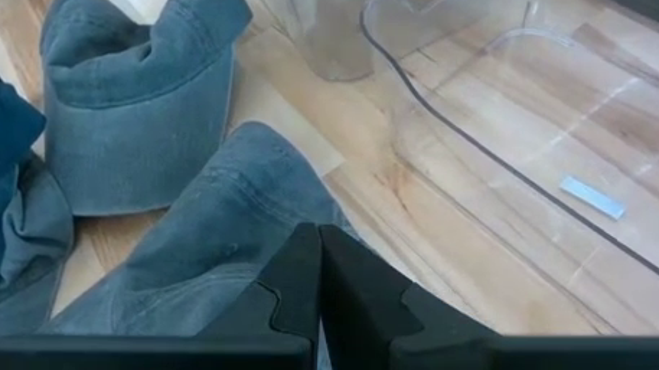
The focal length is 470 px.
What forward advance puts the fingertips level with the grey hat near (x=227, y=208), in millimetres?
135 mm.
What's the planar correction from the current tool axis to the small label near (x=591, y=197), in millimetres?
Right by 174 mm, then down by 61 mm.
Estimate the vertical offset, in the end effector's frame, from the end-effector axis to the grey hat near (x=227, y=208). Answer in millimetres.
Down by 59 mm.
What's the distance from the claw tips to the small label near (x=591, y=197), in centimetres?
24.0 cm.
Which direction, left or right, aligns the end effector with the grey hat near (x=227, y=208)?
Left.
